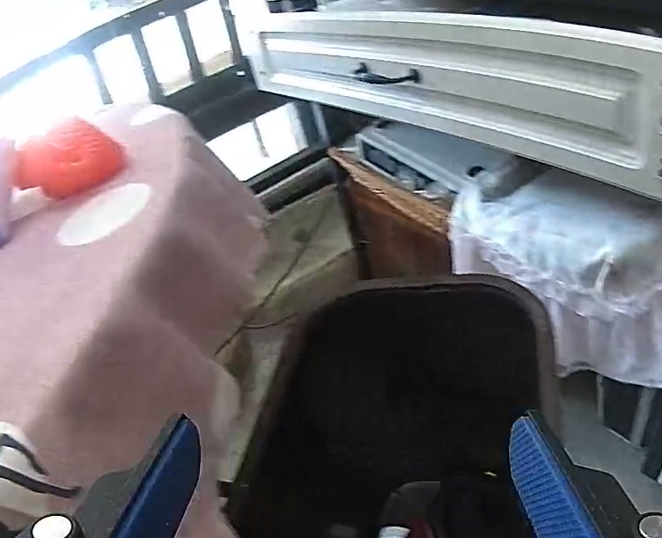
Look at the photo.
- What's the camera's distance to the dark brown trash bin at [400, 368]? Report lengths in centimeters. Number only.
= 48.8
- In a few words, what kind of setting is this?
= A cluttered indoor room
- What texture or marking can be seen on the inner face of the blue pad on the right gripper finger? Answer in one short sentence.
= The blue pad has a fine ridged texture.
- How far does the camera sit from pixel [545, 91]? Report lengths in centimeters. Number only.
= 45.4
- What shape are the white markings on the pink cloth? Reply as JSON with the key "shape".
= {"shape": "oval"}
